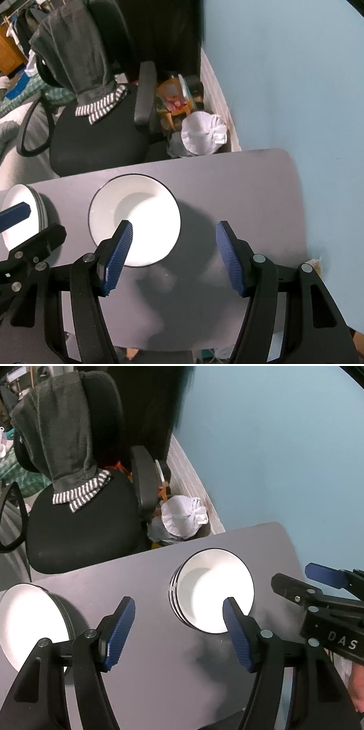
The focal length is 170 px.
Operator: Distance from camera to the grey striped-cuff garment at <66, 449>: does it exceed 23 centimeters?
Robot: Yes
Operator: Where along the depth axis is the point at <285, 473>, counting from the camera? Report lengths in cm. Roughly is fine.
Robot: That's 32 centimeters.
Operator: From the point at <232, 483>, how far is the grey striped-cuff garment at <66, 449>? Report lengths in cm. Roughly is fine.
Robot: Approximately 59 centimeters.
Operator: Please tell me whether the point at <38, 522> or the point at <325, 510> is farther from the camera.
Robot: The point at <38, 522> is the more distant one.
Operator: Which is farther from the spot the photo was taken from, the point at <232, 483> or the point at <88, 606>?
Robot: The farther one is the point at <232, 483>.
